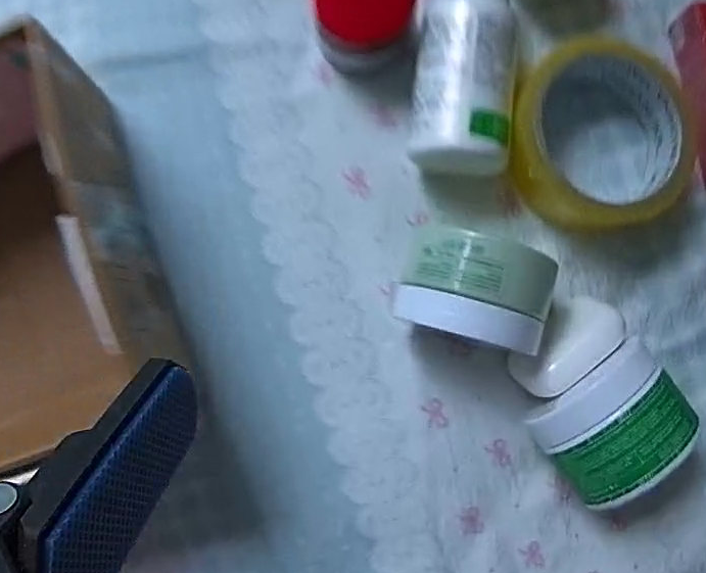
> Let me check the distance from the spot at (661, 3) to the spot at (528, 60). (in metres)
0.097 m.
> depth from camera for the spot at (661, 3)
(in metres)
0.302 m.
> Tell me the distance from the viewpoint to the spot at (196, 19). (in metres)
0.301 m.
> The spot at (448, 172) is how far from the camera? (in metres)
0.294 m.
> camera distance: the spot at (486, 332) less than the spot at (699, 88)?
Yes.
